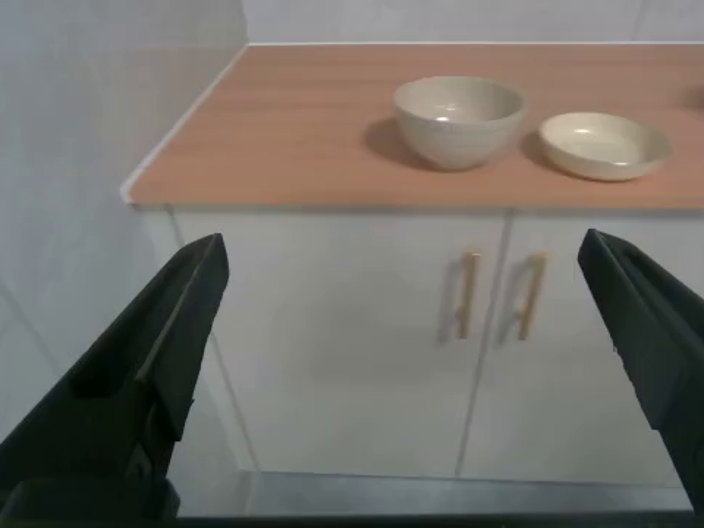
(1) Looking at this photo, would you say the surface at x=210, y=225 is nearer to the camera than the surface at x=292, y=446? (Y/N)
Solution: Y
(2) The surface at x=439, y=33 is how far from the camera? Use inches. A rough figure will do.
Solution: 34 in
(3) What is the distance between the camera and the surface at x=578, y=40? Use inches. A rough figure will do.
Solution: 33 in
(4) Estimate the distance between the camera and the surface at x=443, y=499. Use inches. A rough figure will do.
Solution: 36 in
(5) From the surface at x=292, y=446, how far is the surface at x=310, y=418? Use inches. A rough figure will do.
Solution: 5 in
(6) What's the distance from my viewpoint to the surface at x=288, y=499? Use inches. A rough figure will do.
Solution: 37 in
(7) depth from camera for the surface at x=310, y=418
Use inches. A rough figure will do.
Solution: 31 in
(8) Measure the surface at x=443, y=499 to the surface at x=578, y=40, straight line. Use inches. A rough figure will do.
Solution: 35 in
